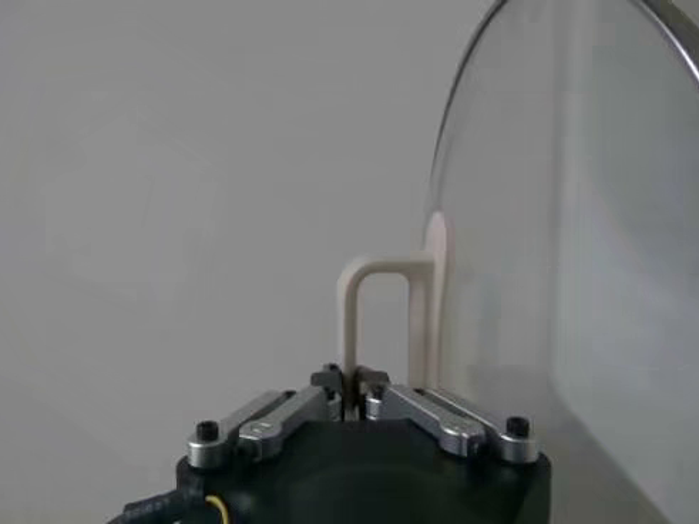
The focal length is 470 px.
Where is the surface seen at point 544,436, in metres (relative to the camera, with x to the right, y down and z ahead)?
(0.241, 0.216, 0.589)

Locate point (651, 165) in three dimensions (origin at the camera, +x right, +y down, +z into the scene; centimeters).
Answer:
(22.9, -7.3, 36.7)

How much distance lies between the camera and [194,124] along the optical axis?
500mm

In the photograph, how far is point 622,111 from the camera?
401 mm

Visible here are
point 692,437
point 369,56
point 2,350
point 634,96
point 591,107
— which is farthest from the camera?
point 2,350

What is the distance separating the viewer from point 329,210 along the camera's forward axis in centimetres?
52.7

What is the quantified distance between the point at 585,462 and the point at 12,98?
2.551 ft

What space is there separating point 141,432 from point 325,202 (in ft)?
1.213

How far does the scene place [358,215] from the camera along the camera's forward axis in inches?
20.83

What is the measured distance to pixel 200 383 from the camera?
0.563 meters

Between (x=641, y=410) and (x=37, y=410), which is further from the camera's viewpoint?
(x=37, y=410)

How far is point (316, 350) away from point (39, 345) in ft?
1.103

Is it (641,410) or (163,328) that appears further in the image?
(163,328)

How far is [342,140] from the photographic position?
0.511 meters

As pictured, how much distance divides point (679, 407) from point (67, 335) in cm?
61.0

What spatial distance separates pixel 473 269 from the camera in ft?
1.792

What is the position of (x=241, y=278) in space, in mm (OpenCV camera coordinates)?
(-126, 19, 538)

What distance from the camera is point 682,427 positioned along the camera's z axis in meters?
0.346

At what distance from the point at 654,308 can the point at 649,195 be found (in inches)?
3.41

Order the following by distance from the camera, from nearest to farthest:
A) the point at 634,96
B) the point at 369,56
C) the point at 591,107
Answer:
the point at 634,96
the point at 591,107
the point at 369,56

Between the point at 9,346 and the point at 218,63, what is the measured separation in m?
0.417

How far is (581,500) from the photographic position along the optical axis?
602 millimetres

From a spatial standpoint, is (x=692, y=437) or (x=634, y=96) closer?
(x=692, y=437)
